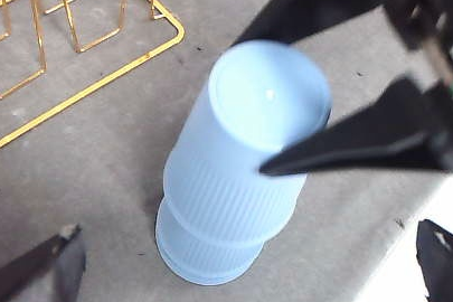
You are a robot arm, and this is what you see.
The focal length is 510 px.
how much further does the gripper need to advance to be level with the blue ribbed cup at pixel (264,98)
I need it in inches. About 4.4 inches.
What's the left-right separation from the fingertips to the blue ribbed cup in inches? 0.2 inches right.
